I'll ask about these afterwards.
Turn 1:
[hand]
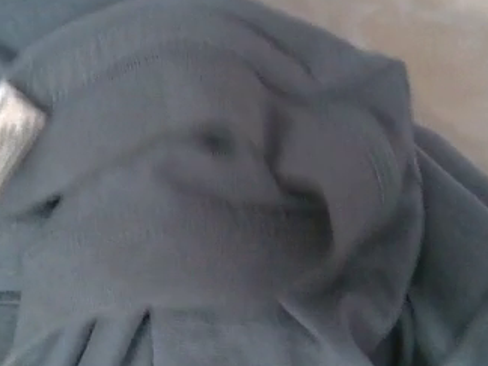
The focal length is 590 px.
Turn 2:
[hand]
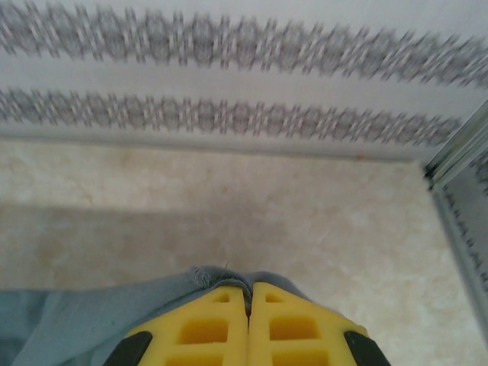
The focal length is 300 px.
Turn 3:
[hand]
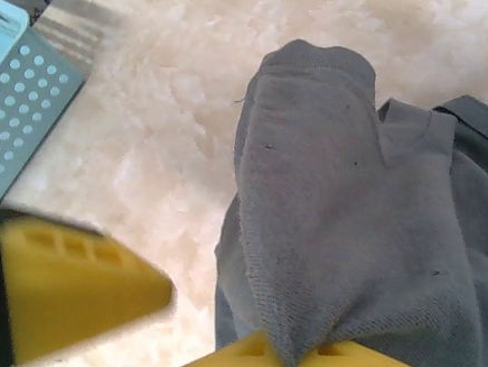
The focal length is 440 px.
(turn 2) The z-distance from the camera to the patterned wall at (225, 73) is 44 cm.
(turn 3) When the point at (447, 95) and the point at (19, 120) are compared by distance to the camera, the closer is the point at (447, 95).
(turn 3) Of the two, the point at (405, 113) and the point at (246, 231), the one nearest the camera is the point at (246, 231).
